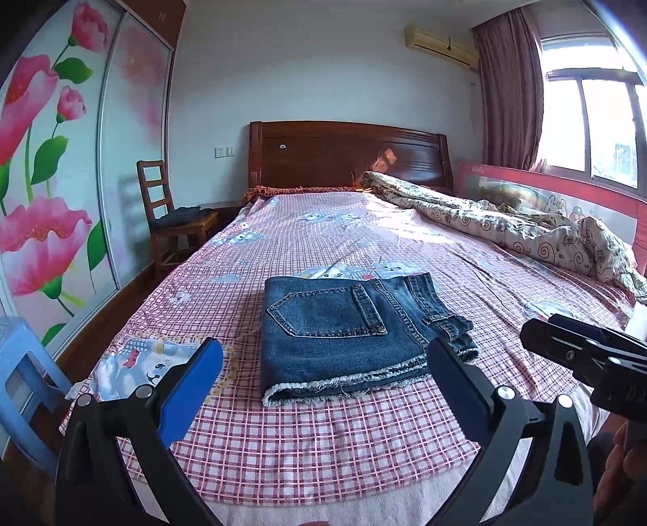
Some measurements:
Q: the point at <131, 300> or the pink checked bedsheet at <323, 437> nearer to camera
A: The pink checked bedsheet at <323, 437>
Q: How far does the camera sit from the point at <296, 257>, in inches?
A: 23.4 inches
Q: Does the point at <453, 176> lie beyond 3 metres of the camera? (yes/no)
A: No
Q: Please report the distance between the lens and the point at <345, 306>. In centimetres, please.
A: 31.4 centimetres
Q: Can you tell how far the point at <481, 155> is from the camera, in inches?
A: 78.9 inches
